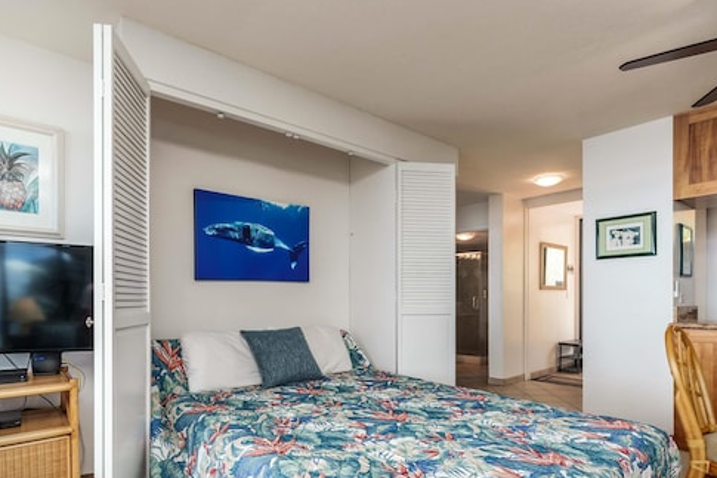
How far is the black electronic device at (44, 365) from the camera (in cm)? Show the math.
Endpoints: (30, 363), (62, 363)
Real size: about 16.0 cm
Apparent size = 62 - 30 = 32 px
Focal length: about 430 px
Depth = focal length * real size / apparent size = 430 * 16.0 / 32 = 215.0 cm
